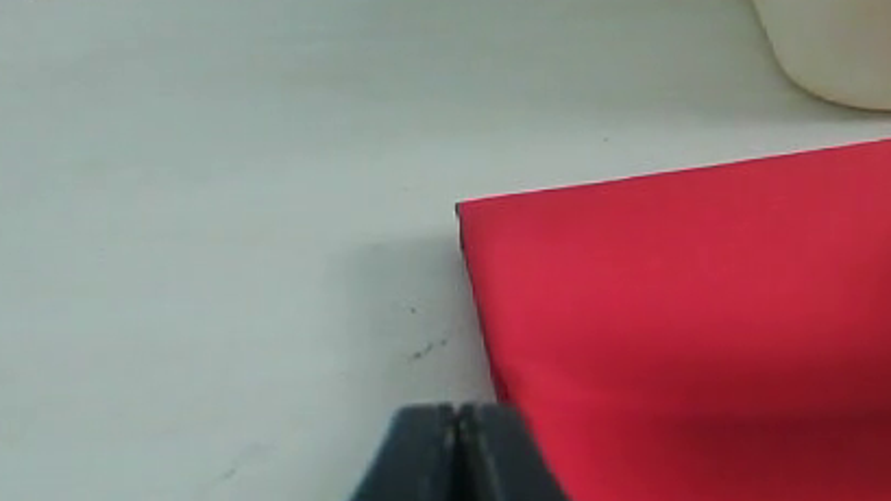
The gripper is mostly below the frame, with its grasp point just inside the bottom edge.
- Say how far the tool tip is from the red cloth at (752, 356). [meters] Return JSON.
- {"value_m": 0.250}
